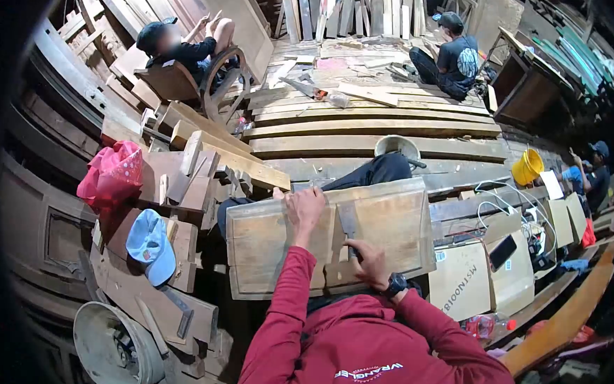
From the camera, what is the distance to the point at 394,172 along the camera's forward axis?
61.4cm

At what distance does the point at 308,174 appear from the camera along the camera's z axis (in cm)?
152.2

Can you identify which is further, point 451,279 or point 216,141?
point 216,141

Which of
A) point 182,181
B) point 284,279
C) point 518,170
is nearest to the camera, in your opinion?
point 284,279

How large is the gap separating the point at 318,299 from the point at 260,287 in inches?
6.21

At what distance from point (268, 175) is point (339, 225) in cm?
81.6

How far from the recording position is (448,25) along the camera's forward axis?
1.119 metres

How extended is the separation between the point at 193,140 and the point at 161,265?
1.534 ft

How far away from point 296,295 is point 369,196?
0.324 m

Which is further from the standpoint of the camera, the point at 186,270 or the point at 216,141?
the point at 216,141

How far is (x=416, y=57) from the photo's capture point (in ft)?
5.222

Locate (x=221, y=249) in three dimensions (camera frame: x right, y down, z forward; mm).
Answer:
(-344, 230, 792)

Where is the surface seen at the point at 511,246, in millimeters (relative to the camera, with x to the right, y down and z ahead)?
(806, 226, 541)

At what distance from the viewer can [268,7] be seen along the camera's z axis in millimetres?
2870

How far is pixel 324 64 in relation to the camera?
83.44 inches

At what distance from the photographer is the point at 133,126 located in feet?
3.332

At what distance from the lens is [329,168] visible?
1515 millimetres

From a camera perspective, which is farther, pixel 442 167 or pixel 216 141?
pixel 442 167

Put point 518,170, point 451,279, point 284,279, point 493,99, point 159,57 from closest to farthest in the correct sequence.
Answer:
point 284,279
point 451,279
point 159,57
point 518,170
point 493,99

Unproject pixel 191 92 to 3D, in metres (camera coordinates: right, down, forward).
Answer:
(-0.801, -0.663, 1.201)

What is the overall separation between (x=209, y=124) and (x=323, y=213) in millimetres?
1119

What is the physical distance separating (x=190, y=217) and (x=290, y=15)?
300.6cm

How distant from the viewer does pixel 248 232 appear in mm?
579
